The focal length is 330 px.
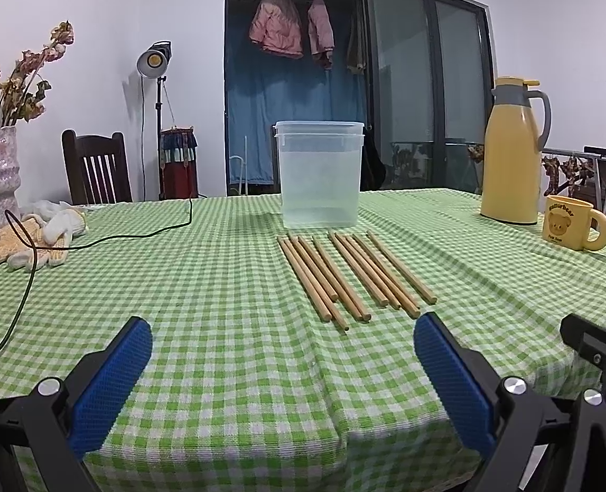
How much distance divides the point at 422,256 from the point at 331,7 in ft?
10.371

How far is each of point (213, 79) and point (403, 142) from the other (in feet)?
4.991

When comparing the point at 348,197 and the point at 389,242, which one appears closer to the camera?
the point at 389,242

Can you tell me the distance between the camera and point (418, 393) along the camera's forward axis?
0.550ft

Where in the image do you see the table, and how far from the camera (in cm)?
[206, 294], 29.5 cm

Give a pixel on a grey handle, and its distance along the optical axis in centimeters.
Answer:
(547, 121), 46.8 centimeters

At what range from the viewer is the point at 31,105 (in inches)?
21.34

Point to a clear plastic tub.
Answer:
(320, 172)

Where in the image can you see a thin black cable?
[21, 310]

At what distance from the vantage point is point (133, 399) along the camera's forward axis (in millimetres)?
154

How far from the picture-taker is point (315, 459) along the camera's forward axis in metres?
0.134

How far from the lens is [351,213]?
0.544 meters

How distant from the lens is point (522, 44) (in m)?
2.177

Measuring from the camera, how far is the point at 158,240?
0.456m

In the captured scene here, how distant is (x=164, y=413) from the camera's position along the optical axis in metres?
0.148

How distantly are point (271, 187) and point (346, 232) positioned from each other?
2.971 meters

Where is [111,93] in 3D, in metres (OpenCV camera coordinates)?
(-0.987, -0.788, 1.336)

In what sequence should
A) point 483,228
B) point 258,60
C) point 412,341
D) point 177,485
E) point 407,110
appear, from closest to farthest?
point 177,485, point 412,341, point 483,228, point 407,110, point 258,60

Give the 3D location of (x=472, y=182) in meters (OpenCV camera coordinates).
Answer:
(1.549, -0.548, 2.627)

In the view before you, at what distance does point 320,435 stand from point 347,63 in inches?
132.07

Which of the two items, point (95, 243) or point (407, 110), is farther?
point (407, 110)
